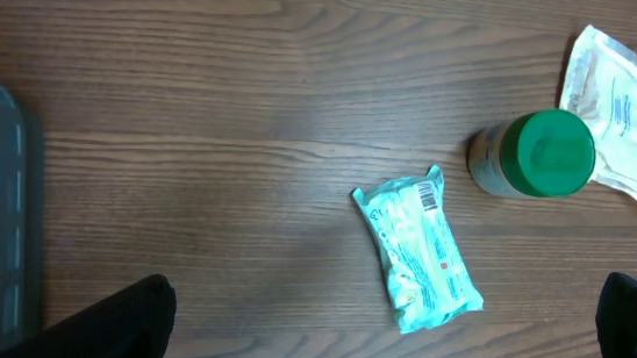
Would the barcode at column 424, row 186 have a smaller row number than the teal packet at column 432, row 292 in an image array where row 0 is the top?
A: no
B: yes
B
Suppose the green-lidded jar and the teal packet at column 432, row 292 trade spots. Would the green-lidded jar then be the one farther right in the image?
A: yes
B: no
B
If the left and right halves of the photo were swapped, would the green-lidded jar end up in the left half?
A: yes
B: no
A
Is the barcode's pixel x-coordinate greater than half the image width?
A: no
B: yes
B
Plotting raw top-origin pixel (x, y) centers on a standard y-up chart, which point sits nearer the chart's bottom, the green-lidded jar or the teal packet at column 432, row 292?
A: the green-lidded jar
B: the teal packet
A
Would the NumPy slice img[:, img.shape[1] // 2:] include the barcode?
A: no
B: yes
B
